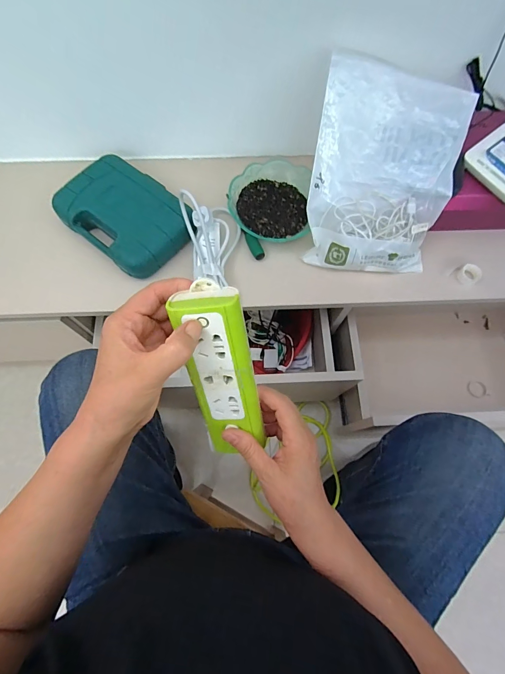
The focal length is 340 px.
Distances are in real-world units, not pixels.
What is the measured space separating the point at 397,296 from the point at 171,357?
22.24 inches

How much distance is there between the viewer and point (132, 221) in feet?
1.98

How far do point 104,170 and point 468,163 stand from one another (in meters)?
0.66

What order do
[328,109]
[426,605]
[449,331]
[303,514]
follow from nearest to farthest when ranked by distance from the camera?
[303,514] < [426,605] < [328,109] < [449,331]

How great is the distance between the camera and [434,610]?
40.1 cm

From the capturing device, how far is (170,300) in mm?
256

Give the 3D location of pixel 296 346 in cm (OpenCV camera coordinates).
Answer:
(10.5, 2.2, 81.2)

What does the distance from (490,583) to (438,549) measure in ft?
2.13

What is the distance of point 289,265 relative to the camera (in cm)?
65.2

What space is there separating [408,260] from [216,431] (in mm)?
499

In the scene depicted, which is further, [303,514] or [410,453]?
[410,453]

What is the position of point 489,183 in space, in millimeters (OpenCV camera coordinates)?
(406, -264, 583)

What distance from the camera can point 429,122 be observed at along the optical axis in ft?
1.77

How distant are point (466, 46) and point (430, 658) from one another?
861 mm

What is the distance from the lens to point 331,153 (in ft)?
1.82

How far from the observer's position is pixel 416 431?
0.48m

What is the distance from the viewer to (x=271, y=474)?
0.30 metres

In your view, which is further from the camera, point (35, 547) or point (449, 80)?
point (449, 80)

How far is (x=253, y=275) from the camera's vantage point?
65.0 cm

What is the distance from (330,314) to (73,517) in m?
0.65

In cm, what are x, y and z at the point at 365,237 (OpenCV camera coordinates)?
(19.4, -17.1, 58.5)

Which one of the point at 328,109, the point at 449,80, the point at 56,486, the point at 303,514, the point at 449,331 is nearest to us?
the point at 56,486
